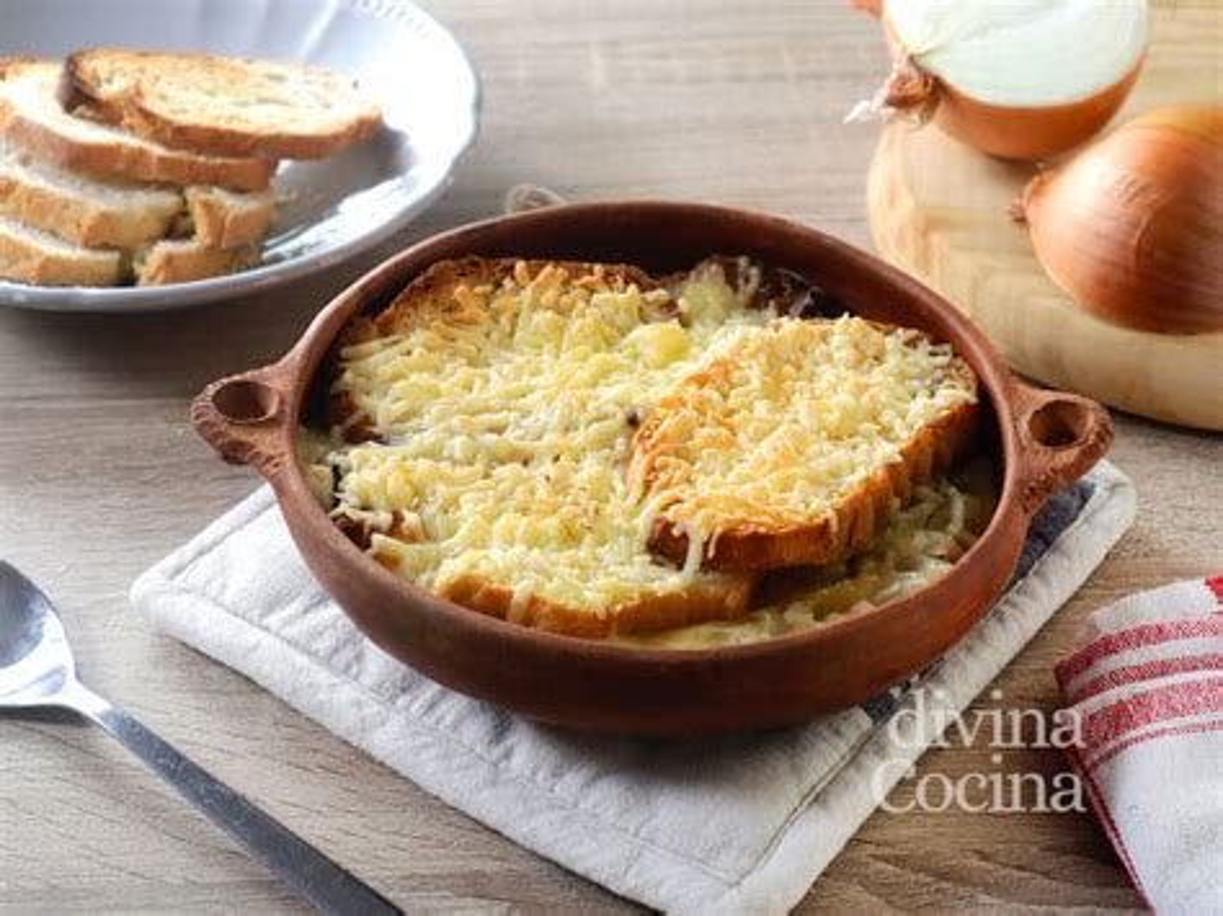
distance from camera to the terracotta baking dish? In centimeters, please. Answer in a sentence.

The camera is separated from the terracotta baking dish by 64 cm.

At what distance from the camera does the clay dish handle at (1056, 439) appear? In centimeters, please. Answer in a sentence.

The distance between the camera and the clay dish handle at (1056, 439) comes out to 71 cm.

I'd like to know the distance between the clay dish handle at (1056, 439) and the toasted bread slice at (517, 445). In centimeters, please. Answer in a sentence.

The clay dish handle at (1056, 439) and the toasted bread slice at (517, 445) sit about 14 cm from each other.

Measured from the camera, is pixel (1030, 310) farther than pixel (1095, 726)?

Yes

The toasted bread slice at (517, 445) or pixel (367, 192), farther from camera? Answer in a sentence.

Looking at the toasted bread slice at (517, 445) and pixel (367, 192), the one further back is pixel (367, 192).

